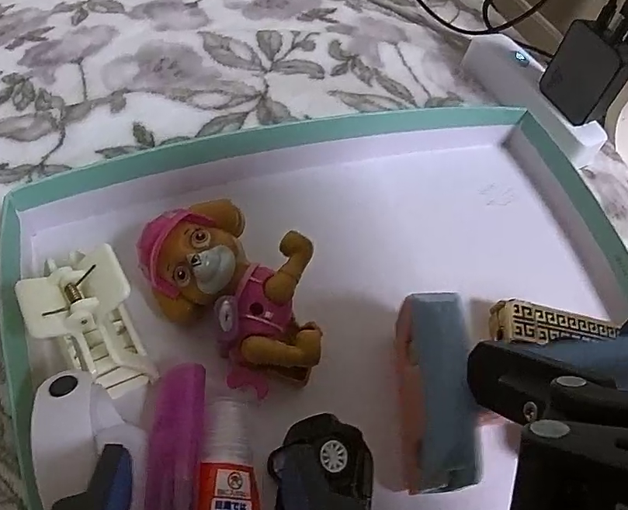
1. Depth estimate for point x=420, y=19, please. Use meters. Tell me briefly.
From the viewpoint of this photo, point x=420, y=19 is 0.36 meters away.
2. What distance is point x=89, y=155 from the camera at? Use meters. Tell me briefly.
From the viewpoint of this photo, point x=89, y=155 is 0.22 meters away.
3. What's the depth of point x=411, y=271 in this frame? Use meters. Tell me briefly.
Point x=411, y=271 has a depth from the camera of 0.21 meters.
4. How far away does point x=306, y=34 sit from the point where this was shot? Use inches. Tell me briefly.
Along the camera's viewing axis, point x=306, y=34 is 12 inches out.
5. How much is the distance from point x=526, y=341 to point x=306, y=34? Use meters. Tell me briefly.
The straight-line distance between point x=526, y=341 and point x=306, y=34 is 0.24 meters.
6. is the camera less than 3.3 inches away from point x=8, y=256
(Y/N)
N
